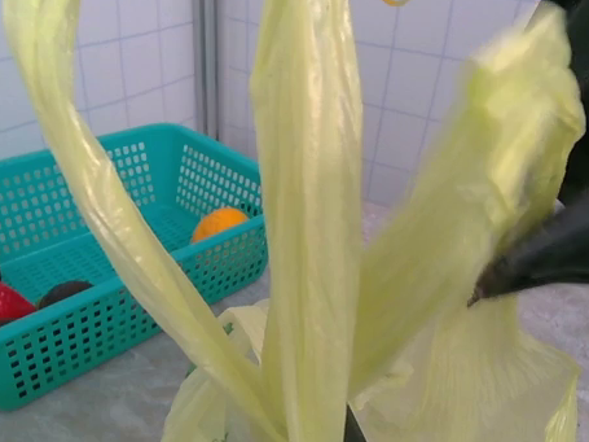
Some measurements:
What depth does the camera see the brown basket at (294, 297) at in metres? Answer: Not in view.
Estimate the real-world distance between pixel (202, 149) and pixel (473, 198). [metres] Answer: 0.530
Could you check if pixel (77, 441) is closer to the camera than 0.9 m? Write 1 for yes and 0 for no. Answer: 1
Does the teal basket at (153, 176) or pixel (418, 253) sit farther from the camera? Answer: teal basket at (153, 176)
